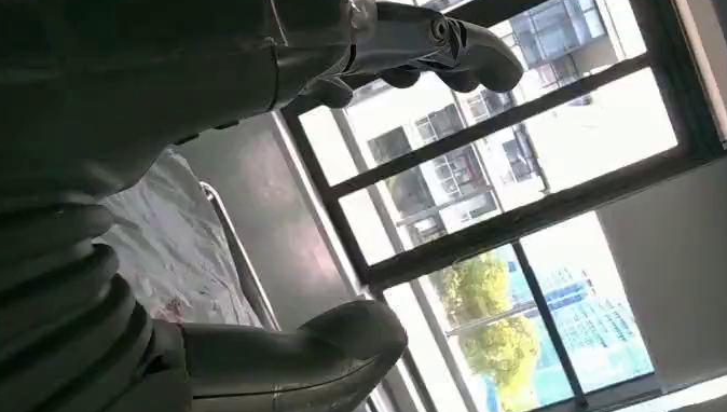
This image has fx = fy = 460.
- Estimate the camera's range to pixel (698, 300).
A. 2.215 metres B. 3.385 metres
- A
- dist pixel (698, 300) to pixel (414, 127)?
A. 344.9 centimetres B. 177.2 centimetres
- B
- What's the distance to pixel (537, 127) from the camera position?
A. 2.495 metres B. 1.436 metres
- A
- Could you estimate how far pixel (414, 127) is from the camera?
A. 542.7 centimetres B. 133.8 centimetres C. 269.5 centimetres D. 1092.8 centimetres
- C
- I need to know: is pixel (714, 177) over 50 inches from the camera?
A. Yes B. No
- A
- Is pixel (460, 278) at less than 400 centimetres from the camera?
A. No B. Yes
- B
